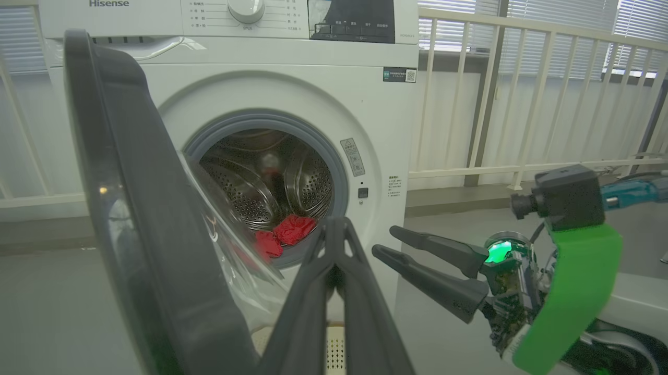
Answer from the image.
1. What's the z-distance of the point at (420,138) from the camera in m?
It's 1.444 m away.
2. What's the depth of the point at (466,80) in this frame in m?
Its depth is about 1.412 m.
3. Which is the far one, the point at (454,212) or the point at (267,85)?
Looks like the point at (454,212).
